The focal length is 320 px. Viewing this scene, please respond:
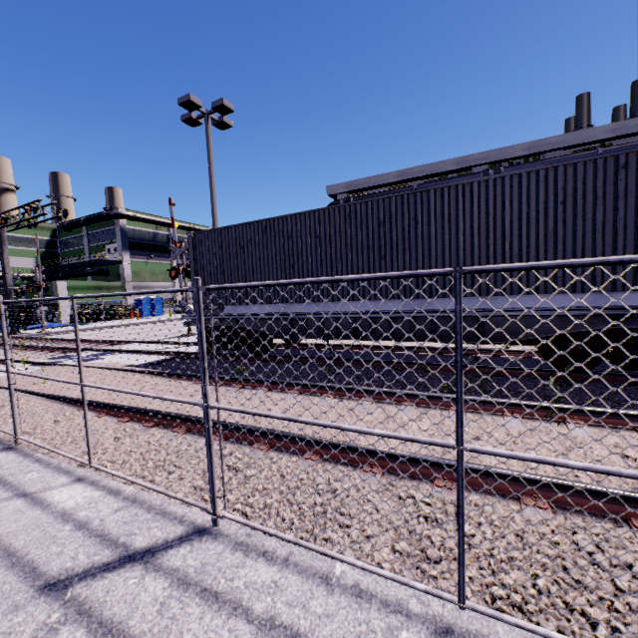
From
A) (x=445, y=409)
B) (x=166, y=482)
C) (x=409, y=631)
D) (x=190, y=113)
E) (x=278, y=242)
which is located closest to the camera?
(x=409, y=631)

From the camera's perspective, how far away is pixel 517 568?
2.24m

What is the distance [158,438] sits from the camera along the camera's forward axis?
454 cm

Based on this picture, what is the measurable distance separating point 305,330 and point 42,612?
264 inches

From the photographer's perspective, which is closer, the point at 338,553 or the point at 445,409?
the point at 338,553

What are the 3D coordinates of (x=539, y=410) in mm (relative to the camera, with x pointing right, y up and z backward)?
(3150, -1301, -4551)

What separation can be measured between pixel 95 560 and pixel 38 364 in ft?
37.3

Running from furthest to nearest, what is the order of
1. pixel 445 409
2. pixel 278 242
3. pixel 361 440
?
pixel 278 242
pixel 445 409
pixel 361 440

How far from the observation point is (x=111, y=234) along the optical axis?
147 ft

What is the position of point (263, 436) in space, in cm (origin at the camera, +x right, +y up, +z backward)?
(-72, -152, -414)

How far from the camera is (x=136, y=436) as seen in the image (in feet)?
15.3

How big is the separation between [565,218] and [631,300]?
1.77 metres

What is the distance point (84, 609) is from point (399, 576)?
2.19 metres

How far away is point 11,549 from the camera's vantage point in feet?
9.17

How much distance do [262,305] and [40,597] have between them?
725 cm

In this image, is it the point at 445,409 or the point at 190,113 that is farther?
the point at 190,113

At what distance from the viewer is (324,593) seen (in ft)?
7.36

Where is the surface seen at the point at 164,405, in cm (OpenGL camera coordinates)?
(-288, -161, -596)

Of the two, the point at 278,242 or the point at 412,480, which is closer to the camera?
the point at 412,480

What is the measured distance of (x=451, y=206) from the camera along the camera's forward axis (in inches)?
265

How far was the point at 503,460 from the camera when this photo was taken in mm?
3541

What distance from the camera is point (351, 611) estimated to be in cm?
211

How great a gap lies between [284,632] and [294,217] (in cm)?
800
